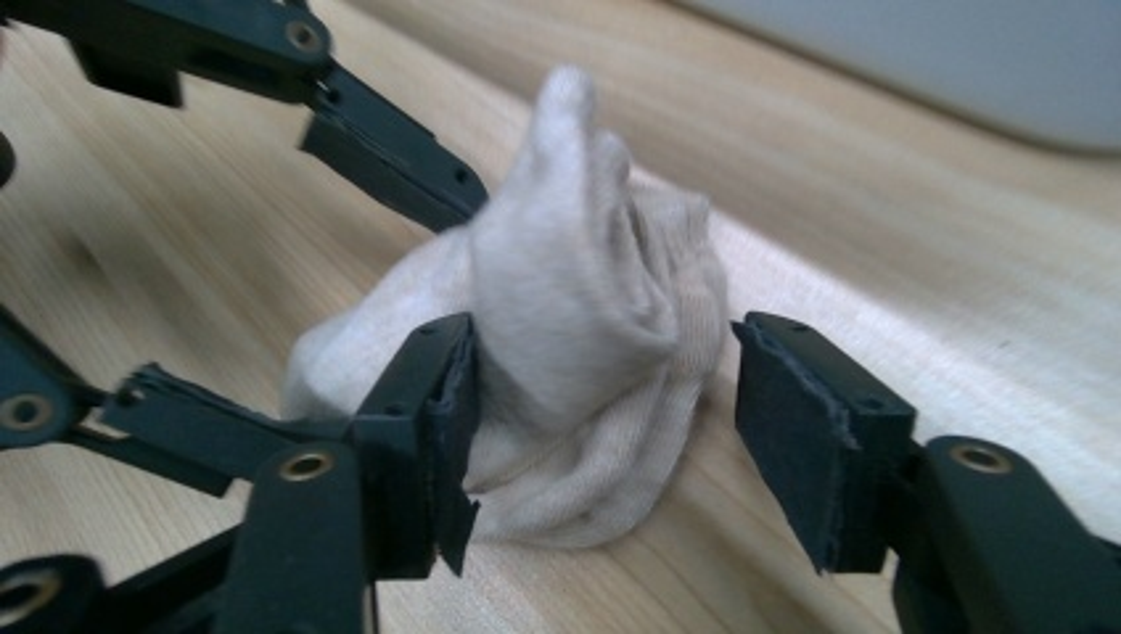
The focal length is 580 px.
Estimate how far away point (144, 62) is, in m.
0.104
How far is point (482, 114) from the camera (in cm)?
15.7
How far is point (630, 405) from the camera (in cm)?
9.0
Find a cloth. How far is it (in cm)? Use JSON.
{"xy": [582, 270], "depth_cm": 7.9}
